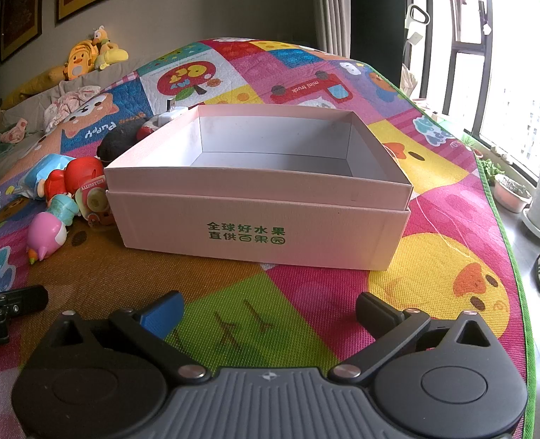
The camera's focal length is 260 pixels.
The camera is separated from the open pink cardboard box located at (259, 219) by 15.6 centimeters.
From the lens, the play mat located at (442, 191) is about 27.1 centimeters away.
The depth at the surface at (406, 148) is 38.8 centimeters.
The surface at (415, 212) lies at roughly 22.9 centimeters from the camera.
The photo places the surface at (435, 317) at a depth of 13.8 centimeters.
The depth of the surface at (277, 247) is 16.7 centimeters.
The nearer to the camera, of the surface at (371, 163) and the surface at (134, 55), is the surface at (371, 163).
